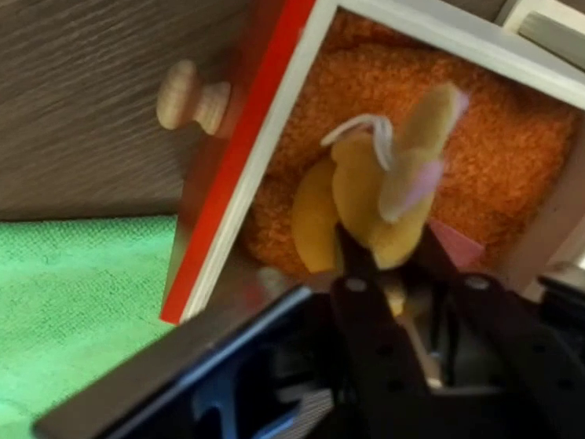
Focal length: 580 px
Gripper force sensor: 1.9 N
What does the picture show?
A black gripper holds a tan and pink toy over an open drawer lined with fluffy orange cloth, with a green cloth nearby on a dark wood-grain surface.
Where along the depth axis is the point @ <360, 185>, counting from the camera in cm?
16.5 centimeters
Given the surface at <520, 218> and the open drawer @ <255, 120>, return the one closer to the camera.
the open drawer @ <255, 120>
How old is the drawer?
Can't tell from the photo.
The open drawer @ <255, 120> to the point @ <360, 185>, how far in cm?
3.5 centimeters
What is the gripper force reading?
1.9 N
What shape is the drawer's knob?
The knob is rounded, with a narrower neck.
